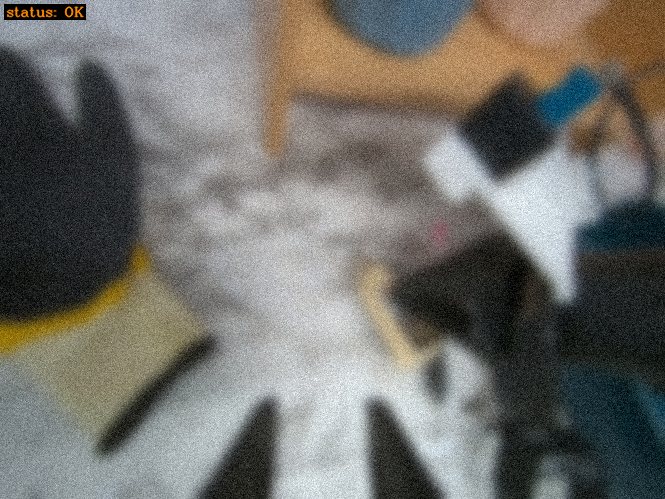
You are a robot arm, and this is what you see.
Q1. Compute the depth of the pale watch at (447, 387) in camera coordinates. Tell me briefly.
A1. Estimated at 200 millimetres.

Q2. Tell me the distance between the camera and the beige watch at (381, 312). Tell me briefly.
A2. I'd say 195 millimetres.

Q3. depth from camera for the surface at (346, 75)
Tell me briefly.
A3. Around 182 millimetres.

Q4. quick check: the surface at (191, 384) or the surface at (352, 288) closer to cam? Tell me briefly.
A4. The surface at (191, 384) is closer.

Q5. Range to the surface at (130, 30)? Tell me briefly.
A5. 231 millimetres from the camera.

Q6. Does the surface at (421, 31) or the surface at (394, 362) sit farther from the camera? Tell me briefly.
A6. The surface at (394, 362).

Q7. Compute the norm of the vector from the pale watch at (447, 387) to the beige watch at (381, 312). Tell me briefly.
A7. Close to 70 millimetres.

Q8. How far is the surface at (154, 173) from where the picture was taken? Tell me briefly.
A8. Approximately 200 millimetres.

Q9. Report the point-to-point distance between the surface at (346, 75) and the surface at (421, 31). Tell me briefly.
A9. About 53 millimetres, straight-line.

